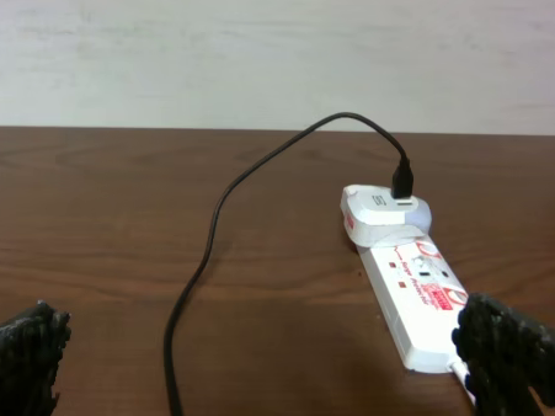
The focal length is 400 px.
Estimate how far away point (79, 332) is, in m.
0.293
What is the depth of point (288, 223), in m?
0.415
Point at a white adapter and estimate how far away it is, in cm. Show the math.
Location: (420, 292)
Edges: (373, 186), (452, 369)
Apparent span = √((452 - 373)² + (369 - 186)²) = 199 px
Actual span ≈ 15.6 cm
Distance = focal length × actual span / apparent span = 400 × 15.6 / 199 = 31.4 cm
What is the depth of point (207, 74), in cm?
57.6
